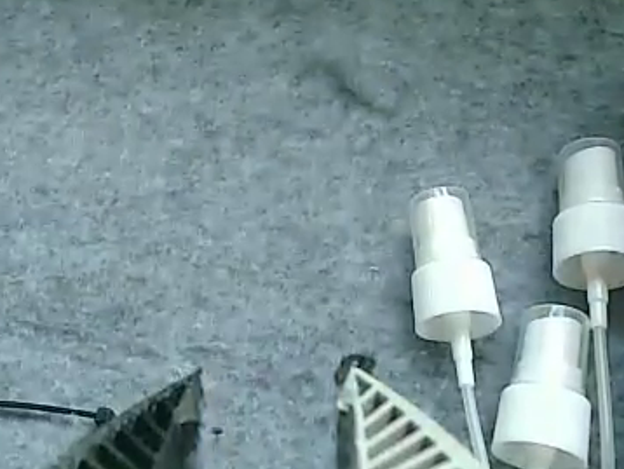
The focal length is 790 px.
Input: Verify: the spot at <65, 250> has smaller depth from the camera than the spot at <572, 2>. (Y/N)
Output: Y
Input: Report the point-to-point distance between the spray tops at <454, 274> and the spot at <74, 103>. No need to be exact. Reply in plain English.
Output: The distance is about 147 millimeters.
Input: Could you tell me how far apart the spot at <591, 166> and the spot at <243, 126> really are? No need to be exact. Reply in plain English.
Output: roughly 109 millimeters
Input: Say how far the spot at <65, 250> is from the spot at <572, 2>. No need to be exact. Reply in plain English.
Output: It's about 193 millimeters.
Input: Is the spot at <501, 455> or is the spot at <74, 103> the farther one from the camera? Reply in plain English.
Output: The spot at <74, 103> is further.
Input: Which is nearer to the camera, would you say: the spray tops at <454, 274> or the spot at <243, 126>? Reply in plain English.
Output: The spray tops at <454, 274> is nearer the lens.
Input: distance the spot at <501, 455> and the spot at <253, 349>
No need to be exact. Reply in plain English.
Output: That's roughly 73 millimeters.
